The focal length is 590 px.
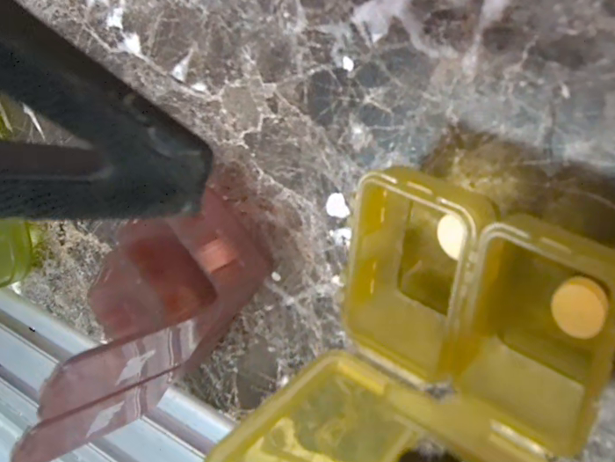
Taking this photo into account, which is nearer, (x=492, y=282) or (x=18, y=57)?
(x=18, y=57)

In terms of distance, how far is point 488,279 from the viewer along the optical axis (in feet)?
0.385

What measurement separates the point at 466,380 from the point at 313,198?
0.208ft

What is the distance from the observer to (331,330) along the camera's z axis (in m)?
0.176

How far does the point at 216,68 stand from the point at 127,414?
0.095m

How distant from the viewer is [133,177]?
0.098 metres

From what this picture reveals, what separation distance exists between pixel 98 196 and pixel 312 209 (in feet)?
0.242

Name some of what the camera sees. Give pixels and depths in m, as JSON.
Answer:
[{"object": "open yellow pillbox", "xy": [491, 320], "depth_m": 0.127}]

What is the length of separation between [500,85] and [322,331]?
0.288 feet

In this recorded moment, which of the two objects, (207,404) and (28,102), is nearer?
(28,102)

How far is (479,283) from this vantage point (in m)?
0.115

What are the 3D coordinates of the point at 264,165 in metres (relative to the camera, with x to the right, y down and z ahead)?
(-0.011, -0.018, 0.174)

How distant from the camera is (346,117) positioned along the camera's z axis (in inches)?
5.92

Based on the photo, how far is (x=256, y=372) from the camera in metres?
0.203

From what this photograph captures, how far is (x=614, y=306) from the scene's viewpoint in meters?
0.100

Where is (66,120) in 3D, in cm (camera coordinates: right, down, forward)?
(-3.3, -1.5, 9.0)

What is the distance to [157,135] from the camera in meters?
0.092
